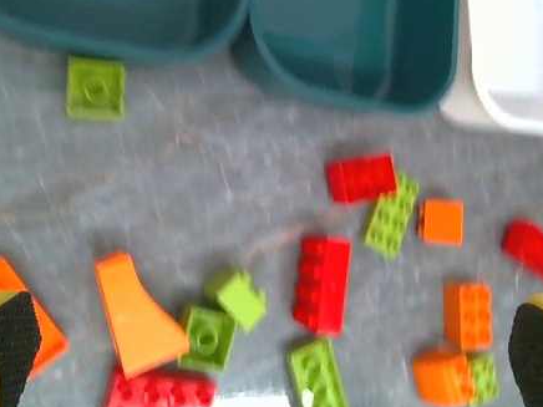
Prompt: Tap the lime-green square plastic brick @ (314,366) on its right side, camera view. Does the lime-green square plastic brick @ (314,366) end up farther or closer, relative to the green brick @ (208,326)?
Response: closer

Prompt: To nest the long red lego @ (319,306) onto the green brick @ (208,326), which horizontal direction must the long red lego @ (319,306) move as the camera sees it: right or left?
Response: left

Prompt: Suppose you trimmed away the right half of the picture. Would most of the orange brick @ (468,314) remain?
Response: no

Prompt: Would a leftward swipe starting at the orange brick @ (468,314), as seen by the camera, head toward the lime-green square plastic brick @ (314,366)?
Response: yes

